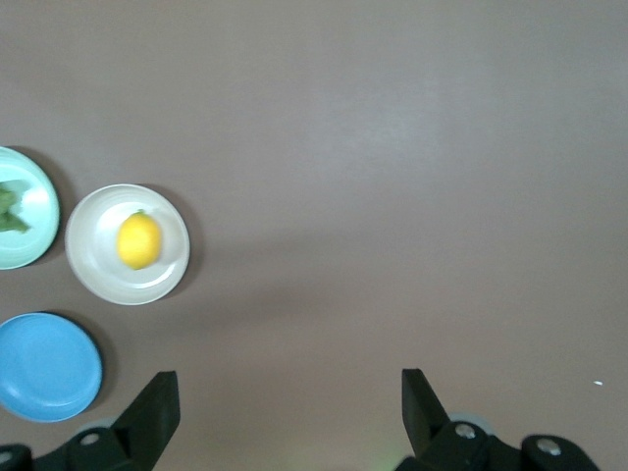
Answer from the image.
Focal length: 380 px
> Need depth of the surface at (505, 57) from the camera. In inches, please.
Its depth is about 22.6 inches.
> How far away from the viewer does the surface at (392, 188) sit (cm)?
Close to 60.8 centimeters.
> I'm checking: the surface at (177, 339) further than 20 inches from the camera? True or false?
True
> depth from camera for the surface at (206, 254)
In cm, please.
The camera is 63.2 centimeters from the surface at (206, 254).
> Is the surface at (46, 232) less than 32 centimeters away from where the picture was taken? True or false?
False
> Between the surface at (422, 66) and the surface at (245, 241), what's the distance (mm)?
Close to 391 millimeters.
